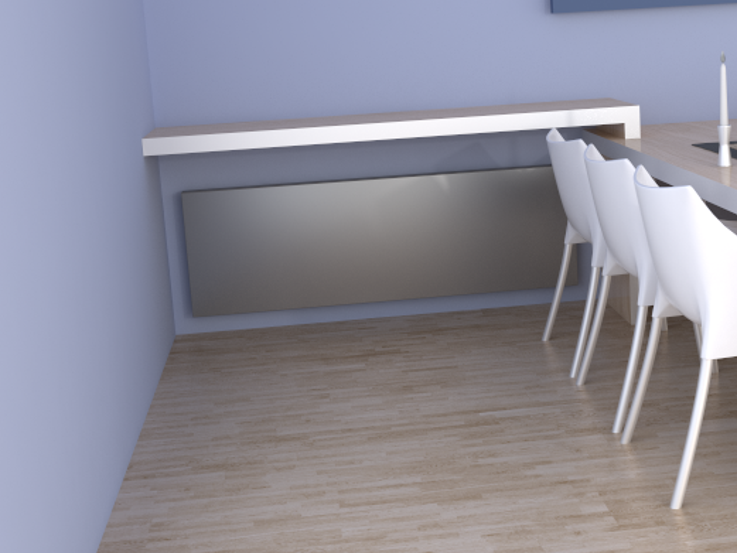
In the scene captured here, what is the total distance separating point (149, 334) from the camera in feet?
14.2

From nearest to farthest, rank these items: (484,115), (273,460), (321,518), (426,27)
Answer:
(321,518) < (273,460) < (484,115) < (426,27)

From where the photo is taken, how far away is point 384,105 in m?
5.01

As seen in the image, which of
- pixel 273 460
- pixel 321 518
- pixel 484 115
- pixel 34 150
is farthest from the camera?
pixel 484 115

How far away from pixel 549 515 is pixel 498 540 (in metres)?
0.19

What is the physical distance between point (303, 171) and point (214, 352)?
808mm

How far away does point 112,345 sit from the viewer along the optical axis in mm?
3552

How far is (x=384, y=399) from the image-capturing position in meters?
4.10

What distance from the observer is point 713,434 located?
3533mm

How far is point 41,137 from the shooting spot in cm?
280

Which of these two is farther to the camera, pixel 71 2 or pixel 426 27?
pixel 426 27

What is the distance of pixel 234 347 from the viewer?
4892 mm

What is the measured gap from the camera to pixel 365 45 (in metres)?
4.96

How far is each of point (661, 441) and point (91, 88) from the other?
1872 millimetres

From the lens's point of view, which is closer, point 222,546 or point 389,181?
point 222,546

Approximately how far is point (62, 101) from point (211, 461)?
1150mm

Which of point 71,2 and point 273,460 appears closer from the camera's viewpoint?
point 71,2

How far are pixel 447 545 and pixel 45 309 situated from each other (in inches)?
41.8

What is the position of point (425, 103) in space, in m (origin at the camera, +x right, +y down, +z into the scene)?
(0.23, -0.69, 5.02)

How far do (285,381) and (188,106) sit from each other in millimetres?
1252

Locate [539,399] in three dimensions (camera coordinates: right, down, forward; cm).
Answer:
(54, 39, 397)

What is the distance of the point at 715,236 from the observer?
2952 mm

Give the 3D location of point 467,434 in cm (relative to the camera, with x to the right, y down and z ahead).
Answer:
(29, 47, 370)
